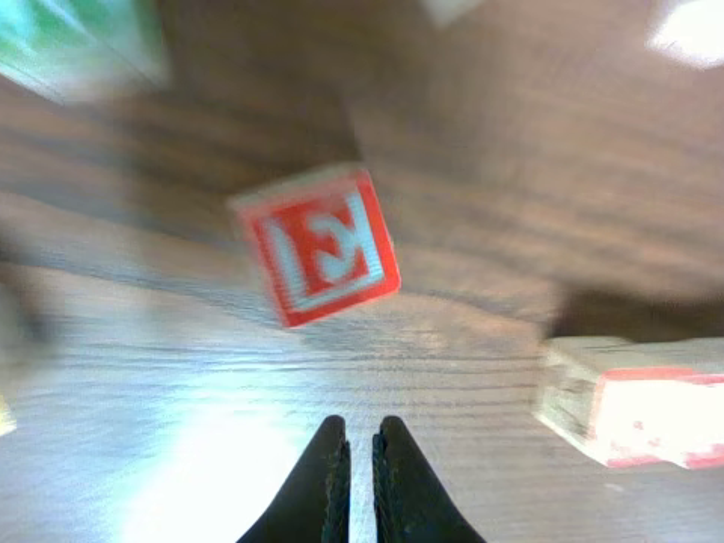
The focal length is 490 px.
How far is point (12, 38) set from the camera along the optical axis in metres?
0.089

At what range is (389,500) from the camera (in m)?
0.066

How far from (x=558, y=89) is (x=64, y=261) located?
0.153m

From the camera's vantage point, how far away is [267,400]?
0.147 metres

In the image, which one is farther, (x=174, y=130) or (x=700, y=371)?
(x=700, y=371)

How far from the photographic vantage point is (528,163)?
157 mm

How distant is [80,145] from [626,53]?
0.547 ft

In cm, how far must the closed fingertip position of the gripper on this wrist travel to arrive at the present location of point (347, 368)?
5.8

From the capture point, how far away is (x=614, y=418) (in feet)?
0.482

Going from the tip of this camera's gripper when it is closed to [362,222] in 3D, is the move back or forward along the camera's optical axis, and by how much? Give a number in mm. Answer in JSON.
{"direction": "forward", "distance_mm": 19}

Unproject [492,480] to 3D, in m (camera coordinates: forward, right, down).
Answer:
(0.177, 0.047, 0.076)

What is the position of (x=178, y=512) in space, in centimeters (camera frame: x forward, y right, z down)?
(14.6, -5.5, 7.2)

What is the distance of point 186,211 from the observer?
0.131m

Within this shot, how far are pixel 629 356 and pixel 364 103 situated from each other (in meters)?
0.118

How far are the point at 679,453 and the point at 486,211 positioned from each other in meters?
0.100

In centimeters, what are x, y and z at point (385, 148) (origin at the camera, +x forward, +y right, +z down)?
(14.3, 0.7, -3.6)

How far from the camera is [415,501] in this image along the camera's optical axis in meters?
0.065

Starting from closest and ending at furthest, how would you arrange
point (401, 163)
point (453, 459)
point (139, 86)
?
point (139, 86), point (401, 163), point (453, 459)

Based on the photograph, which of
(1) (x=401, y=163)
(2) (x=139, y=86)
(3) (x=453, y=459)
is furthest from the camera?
(3) (x=453, y=459)

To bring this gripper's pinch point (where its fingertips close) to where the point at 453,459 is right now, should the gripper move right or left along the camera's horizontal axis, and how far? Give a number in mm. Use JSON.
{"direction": "right", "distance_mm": 33}

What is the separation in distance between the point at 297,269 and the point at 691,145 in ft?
0.501

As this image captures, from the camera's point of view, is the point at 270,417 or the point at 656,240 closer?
the point at 270,417

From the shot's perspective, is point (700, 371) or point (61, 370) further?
point (700, 371)

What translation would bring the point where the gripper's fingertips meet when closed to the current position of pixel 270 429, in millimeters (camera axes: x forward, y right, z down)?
(54, -26, 14)

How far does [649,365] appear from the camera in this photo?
0.494 feet

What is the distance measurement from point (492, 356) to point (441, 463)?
0.041m

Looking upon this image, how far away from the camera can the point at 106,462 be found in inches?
5.40
